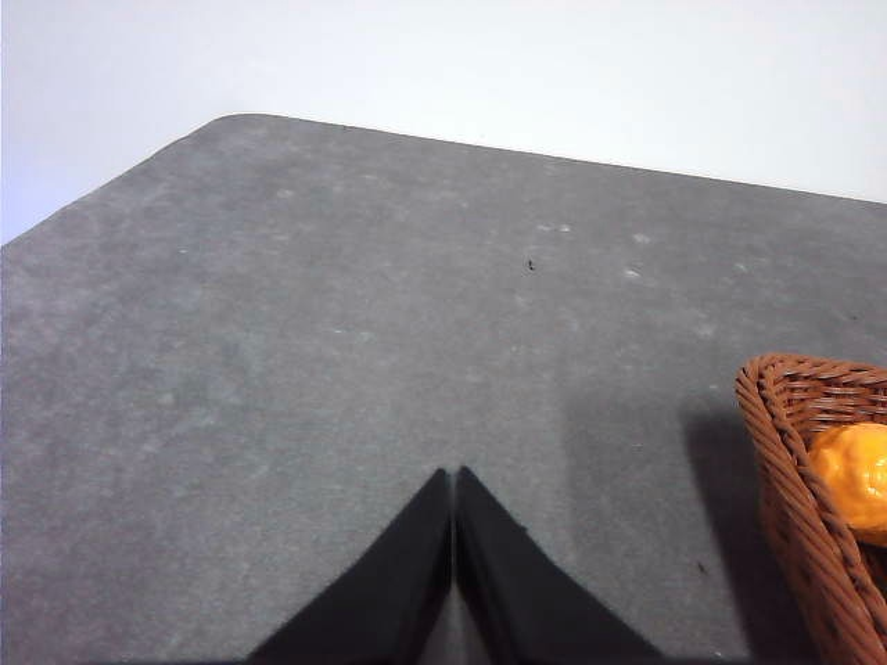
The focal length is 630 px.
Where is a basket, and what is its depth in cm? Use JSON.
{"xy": [793, 395], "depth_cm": 28.3}
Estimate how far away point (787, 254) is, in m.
0.562
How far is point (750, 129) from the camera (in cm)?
69.7
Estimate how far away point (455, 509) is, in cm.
10.8
